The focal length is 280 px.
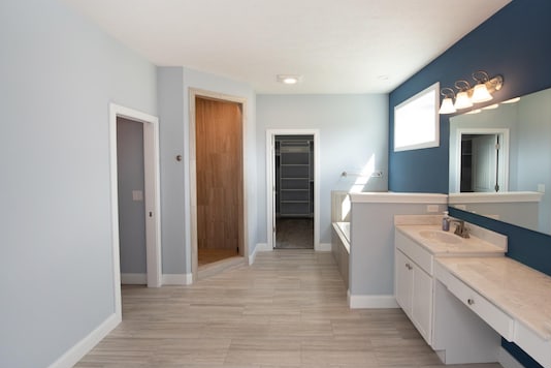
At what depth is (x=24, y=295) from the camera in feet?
6.03

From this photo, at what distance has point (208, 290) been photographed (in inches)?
134

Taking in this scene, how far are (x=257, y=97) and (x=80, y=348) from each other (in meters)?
3.83

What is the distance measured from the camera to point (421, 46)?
2.56 m

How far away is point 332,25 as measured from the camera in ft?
7.19

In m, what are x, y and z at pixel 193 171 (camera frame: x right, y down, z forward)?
(-1.01, -0.17, 3.58)

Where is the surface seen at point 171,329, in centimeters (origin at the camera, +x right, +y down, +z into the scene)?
(-92, 131, 268)

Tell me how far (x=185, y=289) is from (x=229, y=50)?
2753 mm

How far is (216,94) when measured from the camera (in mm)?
3705

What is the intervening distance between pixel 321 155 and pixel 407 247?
249 centimetres

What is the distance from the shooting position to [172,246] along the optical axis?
3570mm

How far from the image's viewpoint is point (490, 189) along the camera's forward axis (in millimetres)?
2043

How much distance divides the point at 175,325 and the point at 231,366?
0.83 meters

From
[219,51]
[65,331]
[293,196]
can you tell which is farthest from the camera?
[293,196]

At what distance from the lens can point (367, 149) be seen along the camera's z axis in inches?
181

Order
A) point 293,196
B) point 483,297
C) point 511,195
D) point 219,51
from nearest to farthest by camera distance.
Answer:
point 483,297 → point 511,195 → point 219,51 → point 293,196

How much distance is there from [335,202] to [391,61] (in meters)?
2.39

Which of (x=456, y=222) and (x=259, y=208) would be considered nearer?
(x=456, y=222)

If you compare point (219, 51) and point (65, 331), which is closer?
point (65, 331)

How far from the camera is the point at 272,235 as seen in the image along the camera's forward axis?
192 inches

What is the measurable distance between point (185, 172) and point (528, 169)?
10.8ft

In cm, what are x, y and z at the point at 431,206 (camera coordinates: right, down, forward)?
(160, 22, 271)

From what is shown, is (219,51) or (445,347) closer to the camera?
(445,347)
